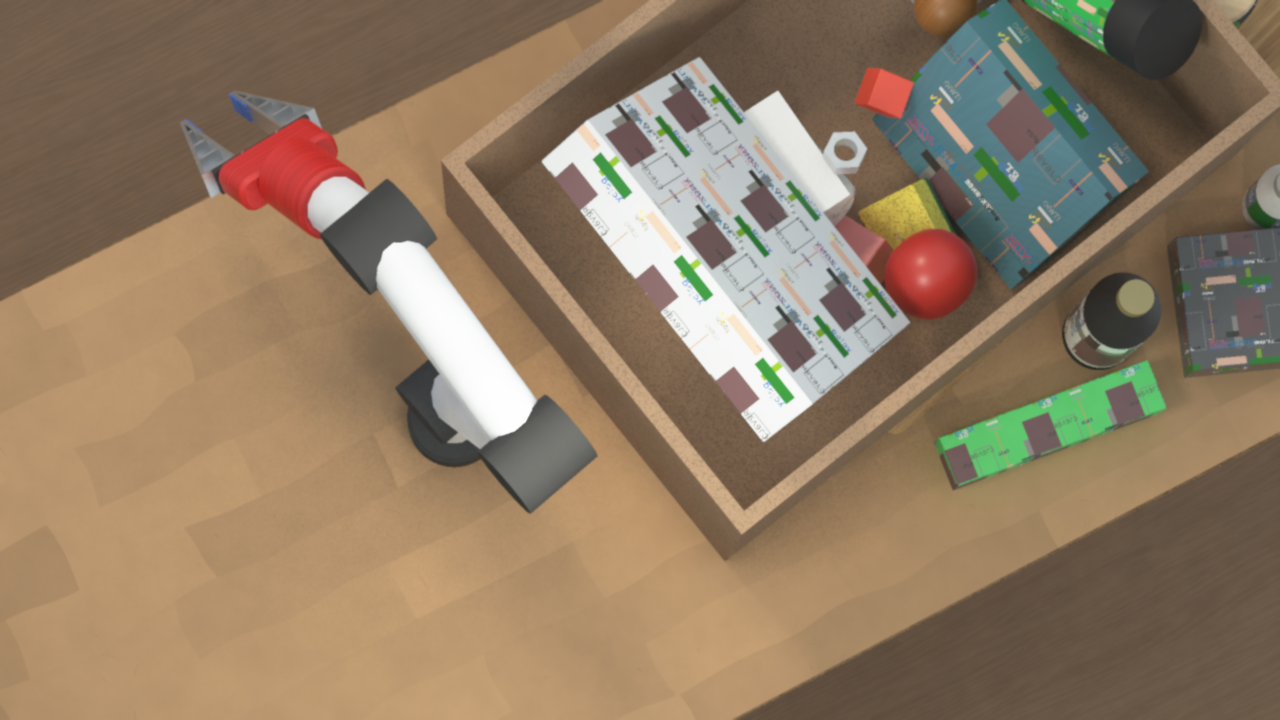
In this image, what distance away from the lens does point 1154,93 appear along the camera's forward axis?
3.014 metres

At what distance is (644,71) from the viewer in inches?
116.61

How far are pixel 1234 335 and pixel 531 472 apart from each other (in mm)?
757

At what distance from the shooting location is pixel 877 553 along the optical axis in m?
2.942

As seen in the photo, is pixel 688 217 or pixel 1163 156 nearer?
pixel 688 217

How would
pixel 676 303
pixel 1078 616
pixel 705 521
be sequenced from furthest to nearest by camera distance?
pixel 1078 616 → pixel 705 521 → pixel 676 303

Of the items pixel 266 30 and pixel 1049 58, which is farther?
pixel 266 30

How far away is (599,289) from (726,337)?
0.327 metres

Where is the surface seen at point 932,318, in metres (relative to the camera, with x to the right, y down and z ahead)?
(0.254, -0.036, 2.872)

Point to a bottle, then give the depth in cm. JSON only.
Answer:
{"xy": [1111, 321], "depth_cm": 282.7}

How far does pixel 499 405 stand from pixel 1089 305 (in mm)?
593

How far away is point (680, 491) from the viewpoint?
2869 millimetres

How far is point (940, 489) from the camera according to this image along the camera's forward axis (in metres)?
2.953

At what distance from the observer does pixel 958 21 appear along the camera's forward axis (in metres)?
2.938

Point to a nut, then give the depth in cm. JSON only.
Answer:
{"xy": [849, 141], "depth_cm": 283.4}

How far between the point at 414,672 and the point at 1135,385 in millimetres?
687

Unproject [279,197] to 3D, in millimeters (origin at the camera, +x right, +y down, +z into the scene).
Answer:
(-290, -131, 2658)

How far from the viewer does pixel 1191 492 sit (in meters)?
3.578

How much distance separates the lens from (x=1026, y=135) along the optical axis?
9.377ft
